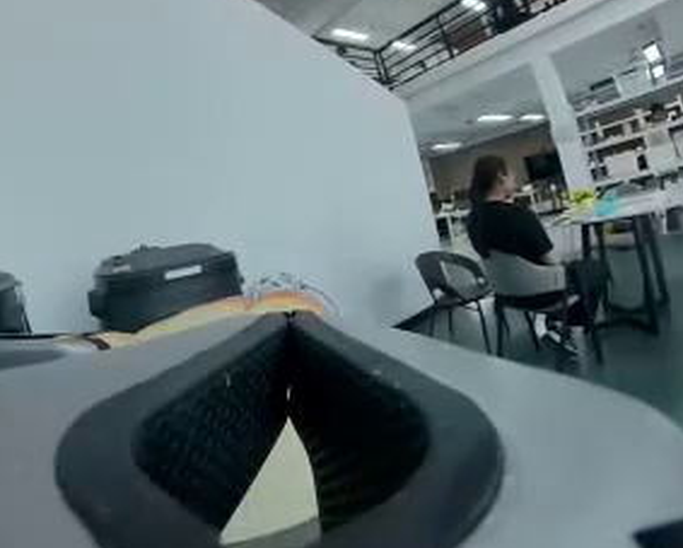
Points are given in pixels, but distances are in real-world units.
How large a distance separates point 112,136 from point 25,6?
36.62 inches

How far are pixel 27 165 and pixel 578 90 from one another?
8576mm

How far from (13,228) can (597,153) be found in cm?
529.9

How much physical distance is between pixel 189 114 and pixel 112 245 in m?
0.87

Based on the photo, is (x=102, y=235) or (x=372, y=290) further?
(x=372, y=290)

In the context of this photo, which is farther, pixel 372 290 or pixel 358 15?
pixel 358 15

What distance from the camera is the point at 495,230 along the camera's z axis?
1734 mm

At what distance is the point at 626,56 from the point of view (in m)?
4.44

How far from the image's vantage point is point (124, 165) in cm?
165.0

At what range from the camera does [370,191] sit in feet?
9.42

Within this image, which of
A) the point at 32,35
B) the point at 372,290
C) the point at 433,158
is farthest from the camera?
the point at 433,158

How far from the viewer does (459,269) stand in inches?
114.04

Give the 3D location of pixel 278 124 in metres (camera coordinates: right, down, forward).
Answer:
(-0.415, -0.986, 2.280)

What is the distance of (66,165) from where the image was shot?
145.5 cm

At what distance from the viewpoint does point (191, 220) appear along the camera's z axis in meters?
1.93

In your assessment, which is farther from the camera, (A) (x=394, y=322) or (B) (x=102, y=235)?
(A) (x=394, y=322)

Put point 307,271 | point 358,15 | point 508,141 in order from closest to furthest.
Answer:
point 307,271, point 358,15, point 508,141

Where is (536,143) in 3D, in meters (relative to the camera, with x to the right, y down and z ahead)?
(4.480, -2.616, 7.509)

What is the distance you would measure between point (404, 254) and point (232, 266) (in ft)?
6.46

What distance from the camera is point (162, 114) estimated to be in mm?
1756

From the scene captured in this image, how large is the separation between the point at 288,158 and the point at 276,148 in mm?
110

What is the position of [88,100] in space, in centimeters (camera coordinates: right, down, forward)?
(-133.2, -82.0, 147.4)

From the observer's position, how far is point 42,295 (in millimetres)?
1447
